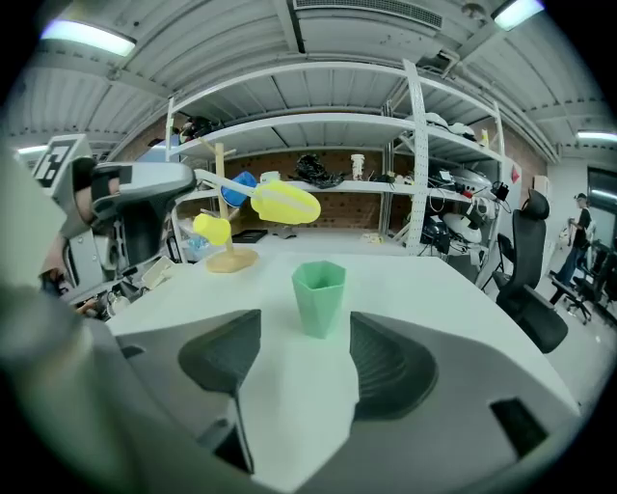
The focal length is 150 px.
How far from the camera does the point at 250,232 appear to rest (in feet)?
4.245

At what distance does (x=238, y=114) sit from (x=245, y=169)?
616 mm

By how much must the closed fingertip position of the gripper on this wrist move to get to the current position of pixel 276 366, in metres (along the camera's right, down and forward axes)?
(-0.031, 0.097, 0.038)

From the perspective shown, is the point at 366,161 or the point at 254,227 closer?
the point at 366,161

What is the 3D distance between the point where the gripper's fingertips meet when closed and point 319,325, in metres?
0.083

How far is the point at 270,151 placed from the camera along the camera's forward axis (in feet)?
4.407

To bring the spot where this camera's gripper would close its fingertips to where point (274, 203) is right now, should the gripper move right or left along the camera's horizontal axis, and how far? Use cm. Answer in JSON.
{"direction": "left", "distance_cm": 3.4}

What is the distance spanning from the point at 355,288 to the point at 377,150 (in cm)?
150.9

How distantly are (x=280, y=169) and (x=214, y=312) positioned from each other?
154.1 centimetres

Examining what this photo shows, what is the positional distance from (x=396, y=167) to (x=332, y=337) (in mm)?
1712

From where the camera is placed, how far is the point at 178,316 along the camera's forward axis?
196mm

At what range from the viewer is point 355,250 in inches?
36.92

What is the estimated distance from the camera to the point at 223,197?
13.13 inches

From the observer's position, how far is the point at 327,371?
0.138 metres

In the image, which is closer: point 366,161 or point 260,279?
point 260,279

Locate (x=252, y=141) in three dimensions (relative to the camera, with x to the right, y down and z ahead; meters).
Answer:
(-0.463, -0.852, 1.040)

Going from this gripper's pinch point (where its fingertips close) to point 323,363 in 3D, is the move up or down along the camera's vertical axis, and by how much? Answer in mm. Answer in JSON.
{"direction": "down", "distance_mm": 96}

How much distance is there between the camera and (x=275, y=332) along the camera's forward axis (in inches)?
7.65

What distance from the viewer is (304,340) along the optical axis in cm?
18.3

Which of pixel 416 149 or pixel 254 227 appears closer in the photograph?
pixel 416 149

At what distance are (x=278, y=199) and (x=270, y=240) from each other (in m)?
1.014

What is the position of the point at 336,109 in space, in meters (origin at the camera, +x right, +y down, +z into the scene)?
(0.300, -1.345, 1.154)

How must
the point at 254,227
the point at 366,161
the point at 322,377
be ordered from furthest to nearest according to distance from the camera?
the point at 254,227
the point at 366,161
the point at 322,377

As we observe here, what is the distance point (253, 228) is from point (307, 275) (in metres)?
1.600

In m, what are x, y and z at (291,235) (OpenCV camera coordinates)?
(-0.134, -0.058, 1.244)

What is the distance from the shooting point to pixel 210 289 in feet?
0.927

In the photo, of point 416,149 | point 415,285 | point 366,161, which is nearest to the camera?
point 415,285
